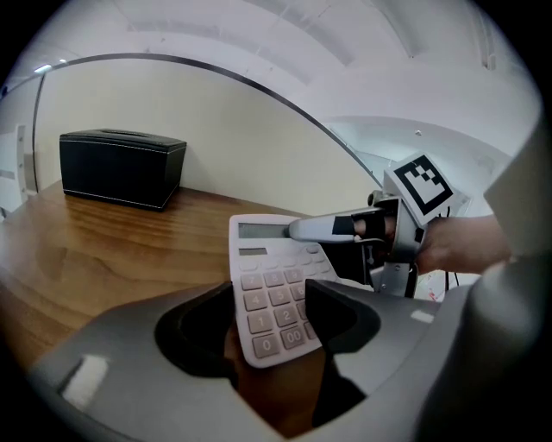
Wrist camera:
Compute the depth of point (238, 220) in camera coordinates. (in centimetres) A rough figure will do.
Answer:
About 13 cm from the camera.
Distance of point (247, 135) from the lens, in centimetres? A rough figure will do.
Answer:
Estimated at 25 cm.
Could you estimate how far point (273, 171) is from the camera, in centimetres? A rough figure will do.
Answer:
It's roughly 32 cm from the lens.
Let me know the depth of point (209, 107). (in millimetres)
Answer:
Maybe 194 mm.
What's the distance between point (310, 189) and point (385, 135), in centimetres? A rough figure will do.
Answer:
Somewhere around 331 cm.
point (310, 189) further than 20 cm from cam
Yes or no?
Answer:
yes
